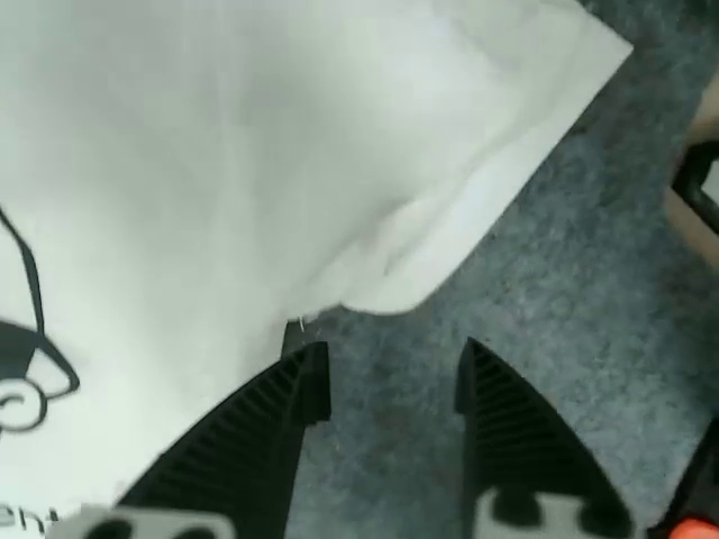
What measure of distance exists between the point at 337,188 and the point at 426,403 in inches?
3.59

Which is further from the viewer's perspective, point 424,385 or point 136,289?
point 424,385

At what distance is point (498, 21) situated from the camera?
0.464ft

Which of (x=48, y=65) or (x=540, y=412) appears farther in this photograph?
(x=48, y=65)

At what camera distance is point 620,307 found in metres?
0.178

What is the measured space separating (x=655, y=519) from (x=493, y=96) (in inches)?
7.38

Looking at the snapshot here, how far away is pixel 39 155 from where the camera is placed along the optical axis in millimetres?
157

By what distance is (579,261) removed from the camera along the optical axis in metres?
0.173

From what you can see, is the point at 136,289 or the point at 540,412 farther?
the point at 136,289

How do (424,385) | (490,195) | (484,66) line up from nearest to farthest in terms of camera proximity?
(484,66) < (490,195) < (424,385)

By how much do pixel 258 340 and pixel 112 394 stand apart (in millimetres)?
60

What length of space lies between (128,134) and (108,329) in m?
0.067

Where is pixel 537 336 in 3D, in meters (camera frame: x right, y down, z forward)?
(0.065, 0.024, 0.183)

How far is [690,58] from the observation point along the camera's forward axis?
0.486ft

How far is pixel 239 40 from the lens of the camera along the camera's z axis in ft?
0.480

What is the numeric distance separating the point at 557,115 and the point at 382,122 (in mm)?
52

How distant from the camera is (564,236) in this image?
170 millimetres

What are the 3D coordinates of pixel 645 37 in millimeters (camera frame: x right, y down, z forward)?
(83, -67, 147)

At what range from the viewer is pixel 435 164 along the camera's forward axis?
0.513 ft

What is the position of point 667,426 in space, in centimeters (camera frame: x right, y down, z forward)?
(11.9, 6.0, 19.6)

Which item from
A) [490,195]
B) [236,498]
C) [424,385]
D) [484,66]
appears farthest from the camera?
[424,385]

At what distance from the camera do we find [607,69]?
14.7 cm

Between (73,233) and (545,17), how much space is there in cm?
15.7
